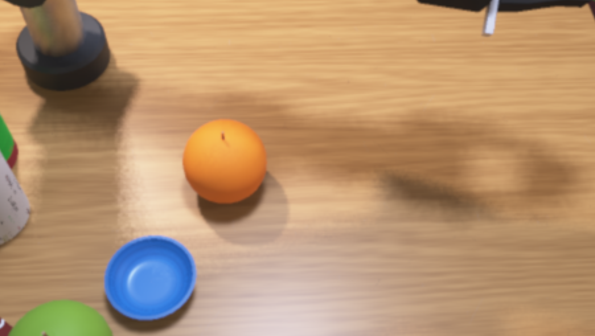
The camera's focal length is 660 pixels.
<question>Does the bowl @ (150, 277) sit beyond the 1000 millimeters mark from the camera?</question>
<answer>no</answer>
<question>Can you tell how far the spot at pixel (1, 17) is from the camera?</question>
<answer>I'd estimate 742 millimeters.</answer>
<question>From where this photo was taken, how far away is the spot at pixel (165, 303)?</question>
<answer>Looks like 562 millimeters.</answer>
<question>Looking at this photo, would you say the spot at pixel (540, 189) is nearer to the camera than the spot at pixel (191, 311)?</question>
<answer>no</answer>
<question>Estimate the distance between the camera and the spot at pixel (353, 90).</question>
<answer>About 707 millimeters.</answer>
